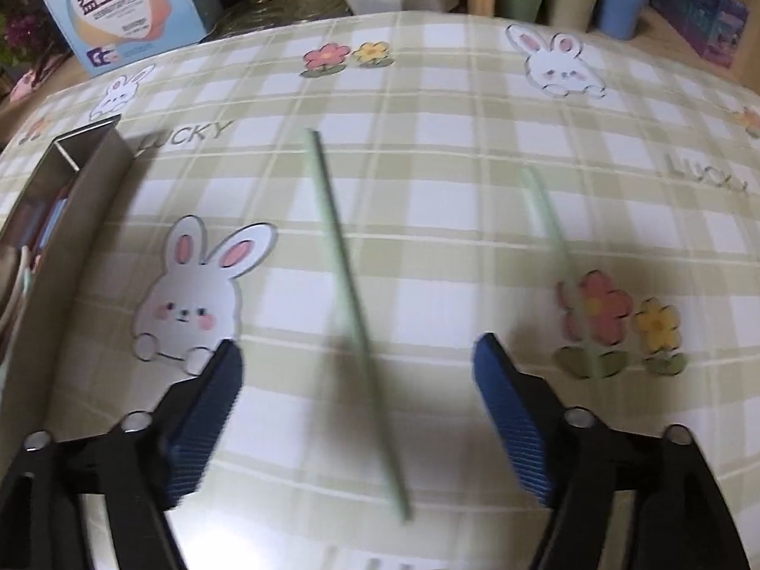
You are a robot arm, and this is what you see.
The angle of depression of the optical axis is 63°.
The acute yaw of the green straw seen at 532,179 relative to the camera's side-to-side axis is 85°.
